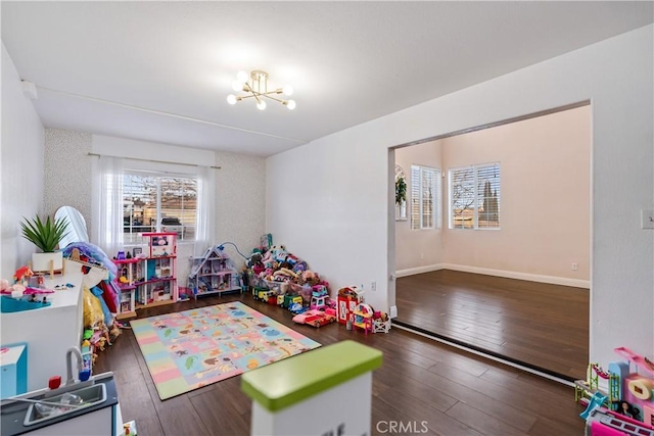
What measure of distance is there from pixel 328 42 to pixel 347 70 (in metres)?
0.46

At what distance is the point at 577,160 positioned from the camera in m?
5.21

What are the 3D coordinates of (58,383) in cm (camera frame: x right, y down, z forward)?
(-117, 72, 127)

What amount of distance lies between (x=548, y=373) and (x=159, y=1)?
153 inches

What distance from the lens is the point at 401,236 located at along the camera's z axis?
6.36 metres

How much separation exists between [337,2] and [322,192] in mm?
3102

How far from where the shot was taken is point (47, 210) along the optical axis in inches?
158

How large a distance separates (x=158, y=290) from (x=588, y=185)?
7486 mm

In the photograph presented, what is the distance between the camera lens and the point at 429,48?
2229mm

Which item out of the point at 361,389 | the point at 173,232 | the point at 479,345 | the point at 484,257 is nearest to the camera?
the point at 361,389

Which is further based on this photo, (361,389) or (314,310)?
(314,310)

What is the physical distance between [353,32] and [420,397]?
2689 mm

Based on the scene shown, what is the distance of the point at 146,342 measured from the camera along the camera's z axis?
314cm

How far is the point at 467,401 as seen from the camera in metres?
2.10

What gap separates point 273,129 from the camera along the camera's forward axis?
4.28m

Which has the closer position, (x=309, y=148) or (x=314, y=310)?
(x=314, y=310)

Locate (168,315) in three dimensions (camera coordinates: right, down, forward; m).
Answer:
(-2.23, 1.36, 4.07)

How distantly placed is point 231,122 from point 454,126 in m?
2.79

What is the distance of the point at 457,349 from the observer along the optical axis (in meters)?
2.94

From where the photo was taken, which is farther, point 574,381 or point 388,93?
point 388,93

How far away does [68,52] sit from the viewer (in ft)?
7.47

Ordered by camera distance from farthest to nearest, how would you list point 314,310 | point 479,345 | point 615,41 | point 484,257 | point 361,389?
point 484,257, point 314,310, point 479,345, point 615,41, point 361,389

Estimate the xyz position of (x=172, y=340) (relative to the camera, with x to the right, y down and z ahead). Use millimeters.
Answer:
(-1697, 1344, 3188)
